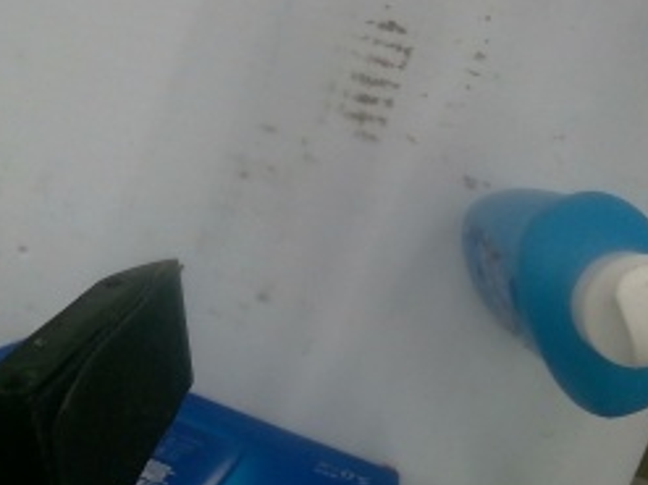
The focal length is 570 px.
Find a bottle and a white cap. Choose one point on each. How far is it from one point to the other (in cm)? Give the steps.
Bottle: at (581, 281), depth ≈ 16.8 cm
White cap: at (630, 297), depth ≈ 15.2 cm
Gap across the image ≈ 0.9 cm
Depth gap = 16.8 − 15.2 = 1.6 cm
Distance = √(gap across the image² + depth gap²) = √(0.9² + 1.6²) = 1.8 cm
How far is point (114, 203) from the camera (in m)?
0.353
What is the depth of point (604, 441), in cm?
35.5
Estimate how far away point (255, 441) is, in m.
0.330
